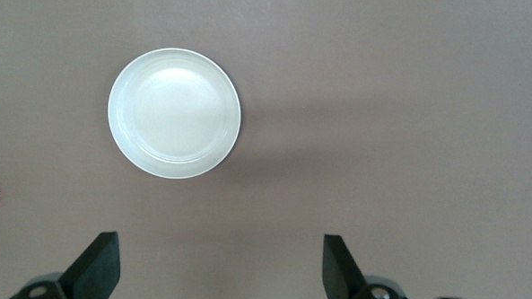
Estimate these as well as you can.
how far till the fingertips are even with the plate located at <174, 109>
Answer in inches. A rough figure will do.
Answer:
About 15 in
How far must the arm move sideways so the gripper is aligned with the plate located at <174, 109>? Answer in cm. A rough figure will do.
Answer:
Left by 10 cm
